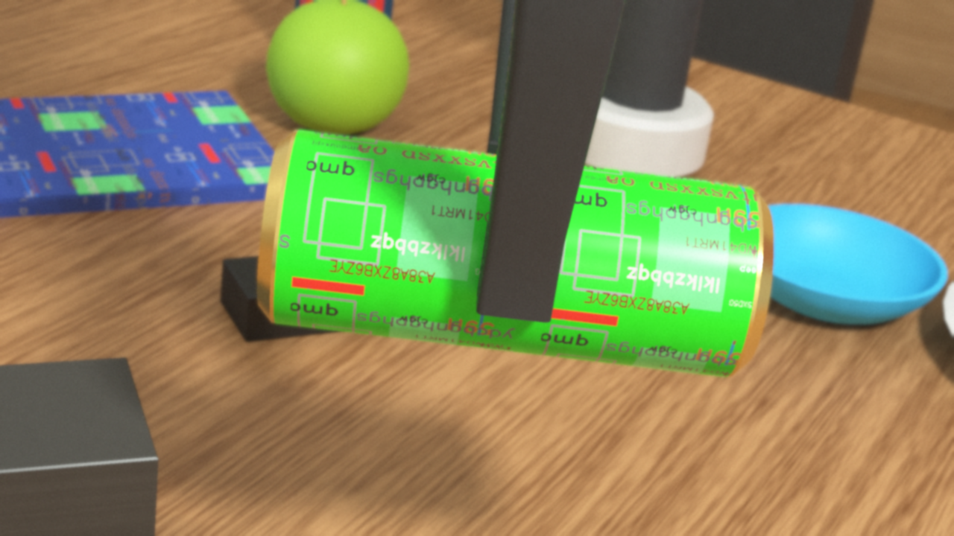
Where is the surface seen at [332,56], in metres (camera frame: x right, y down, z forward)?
(-0.075, -0.110, 0.845)

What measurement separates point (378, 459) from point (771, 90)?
53.0 centimetres

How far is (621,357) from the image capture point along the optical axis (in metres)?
0.436

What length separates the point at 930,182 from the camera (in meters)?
0.939

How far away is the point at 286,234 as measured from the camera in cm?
41.6

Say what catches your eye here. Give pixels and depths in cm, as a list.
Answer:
- can (425, 242): 41.8 cm

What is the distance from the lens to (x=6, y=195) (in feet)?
2.457

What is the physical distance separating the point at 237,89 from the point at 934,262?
40.1 centimetres

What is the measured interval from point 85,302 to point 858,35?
145.5 centimetres

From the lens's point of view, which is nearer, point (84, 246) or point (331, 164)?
point (331, 164)

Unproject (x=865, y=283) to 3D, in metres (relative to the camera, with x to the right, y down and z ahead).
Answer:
(0.190, 0.007, 0.794)

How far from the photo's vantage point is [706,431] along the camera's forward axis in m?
0.657

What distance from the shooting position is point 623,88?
88.0cm

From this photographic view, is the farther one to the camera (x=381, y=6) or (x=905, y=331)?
(x=381, y=6)

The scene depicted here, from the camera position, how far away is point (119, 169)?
791mm

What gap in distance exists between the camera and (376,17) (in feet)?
2.837

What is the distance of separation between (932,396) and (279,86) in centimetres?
37.3

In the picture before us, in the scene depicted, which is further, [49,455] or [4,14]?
[4,14]
